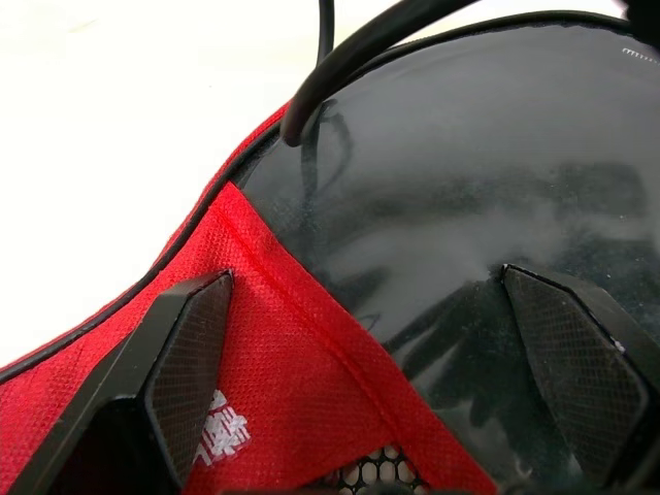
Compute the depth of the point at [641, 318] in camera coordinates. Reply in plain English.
The depth is 9.6 cm.
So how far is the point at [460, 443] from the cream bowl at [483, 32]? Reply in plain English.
This photo doesn't show any cream bowl.
